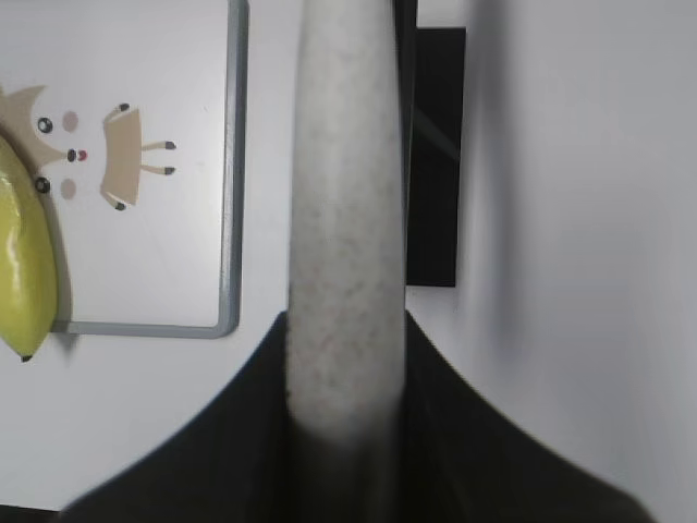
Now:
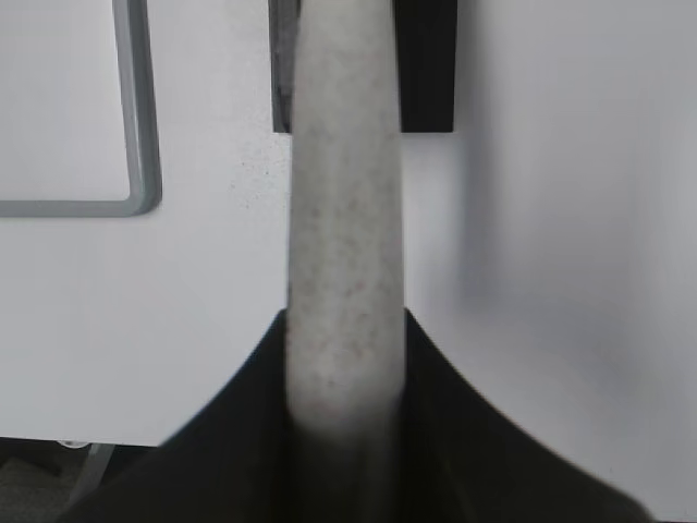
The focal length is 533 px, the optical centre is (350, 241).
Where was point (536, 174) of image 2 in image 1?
[517, 320]
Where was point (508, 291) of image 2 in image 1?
[498, 408]
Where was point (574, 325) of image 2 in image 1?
[549, 437]
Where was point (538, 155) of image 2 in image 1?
[518, 306]
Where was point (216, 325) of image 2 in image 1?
hidden
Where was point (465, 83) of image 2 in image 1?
[464, 254]
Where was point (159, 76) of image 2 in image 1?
[248, 239]
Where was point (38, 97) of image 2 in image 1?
[160, 250]
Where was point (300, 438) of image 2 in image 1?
on the gripper
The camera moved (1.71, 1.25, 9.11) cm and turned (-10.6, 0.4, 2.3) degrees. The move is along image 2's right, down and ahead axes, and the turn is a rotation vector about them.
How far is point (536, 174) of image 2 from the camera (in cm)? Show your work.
Match in image 1: (517, 320)
Lens distortion: small
Without the rotation = (517, 320) rotated by (10.6, -0.4, -2.3) degrees = (512, 214)
Parallax in y = 214 - 174 = 40 px
Pixels from centre = 214 - 241 = -27 px
Depth = (focal length * move down - pixels from centre * move ahead) / parallax = (533 * 1.25 - (-27) * 9.11) / 40 = (666.25 - (-245.97)) / 40 = 912.22 / 40 = 22.8 cm
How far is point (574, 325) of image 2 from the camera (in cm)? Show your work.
Match in image 1: (549, 437)
Lens distortion: small
Without the rotation = (549, 437) rotated by (10.6, -0.4, -2.3) degrees = (541, 323)
Parallax in x = 541 - 574 = -33 px
Pixels from centre = 541 - 350 = 191 px
Depth = (focal length * move right - pixels from centre * move ahead) / parallax = (533 * 1.71 - 191 * 9.11) / (-33) = (911.43 - 1740.01) / (-33) = -828.58 / (-33) = 25.1 cm
